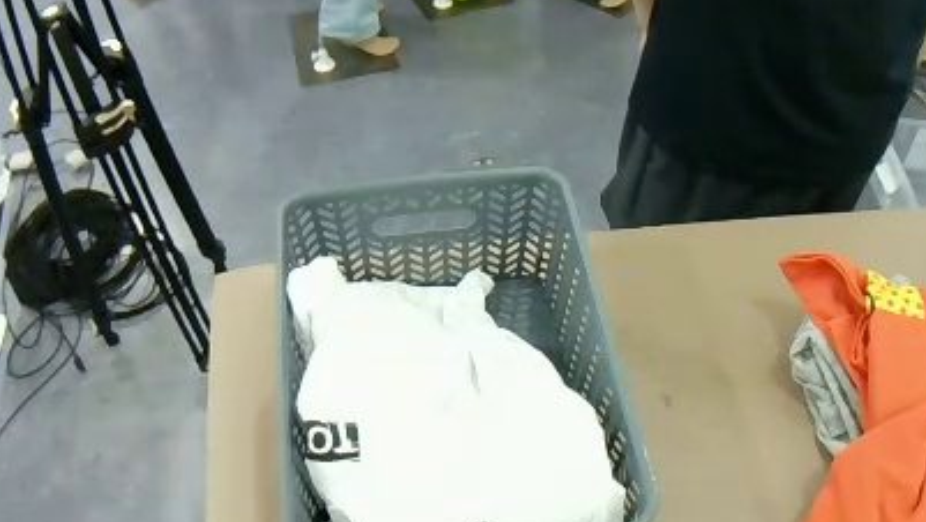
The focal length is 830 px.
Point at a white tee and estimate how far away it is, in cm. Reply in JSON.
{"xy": [437, 433], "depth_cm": 52.6}
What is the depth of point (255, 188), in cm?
199.6
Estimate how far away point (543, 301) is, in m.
0.721
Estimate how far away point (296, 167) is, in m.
2.042
